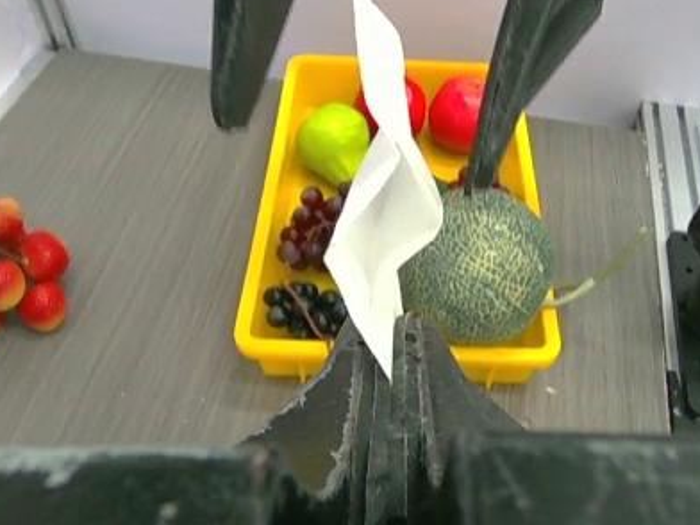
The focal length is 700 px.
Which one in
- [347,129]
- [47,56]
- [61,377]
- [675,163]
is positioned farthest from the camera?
[47,56]

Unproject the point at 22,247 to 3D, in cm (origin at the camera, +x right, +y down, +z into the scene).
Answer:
(-27.1, -1.3, 60.4)

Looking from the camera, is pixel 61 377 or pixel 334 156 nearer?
pixel 61 377

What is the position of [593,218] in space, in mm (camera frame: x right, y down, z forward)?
(246, -44, 689)

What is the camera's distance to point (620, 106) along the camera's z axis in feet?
2.679

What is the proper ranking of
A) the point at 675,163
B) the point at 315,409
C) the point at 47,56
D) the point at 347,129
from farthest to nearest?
the point at 47,56 > the point at 675,163 > the point at 347,129 > the point at 315,409

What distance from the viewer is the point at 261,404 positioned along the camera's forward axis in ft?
1.856

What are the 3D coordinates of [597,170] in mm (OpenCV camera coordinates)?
(266, -99, 733)

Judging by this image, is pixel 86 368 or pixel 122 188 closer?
pixel 86 368

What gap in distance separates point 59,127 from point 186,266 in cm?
25.4

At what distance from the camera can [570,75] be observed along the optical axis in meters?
0.802

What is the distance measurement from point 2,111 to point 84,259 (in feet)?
0.837

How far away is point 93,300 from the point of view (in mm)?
632

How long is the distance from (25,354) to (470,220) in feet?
1.253

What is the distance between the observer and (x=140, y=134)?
2.530 ft

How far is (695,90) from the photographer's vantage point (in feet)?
2.559

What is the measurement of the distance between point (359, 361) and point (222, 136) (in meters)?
0.688

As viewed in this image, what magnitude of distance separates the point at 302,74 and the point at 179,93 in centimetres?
16.0

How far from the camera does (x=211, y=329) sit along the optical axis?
0.611m

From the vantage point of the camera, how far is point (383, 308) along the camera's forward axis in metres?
0.136

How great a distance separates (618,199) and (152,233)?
46.8 cm

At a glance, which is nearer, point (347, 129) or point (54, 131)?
point (347, 129)

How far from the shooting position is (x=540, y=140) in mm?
765
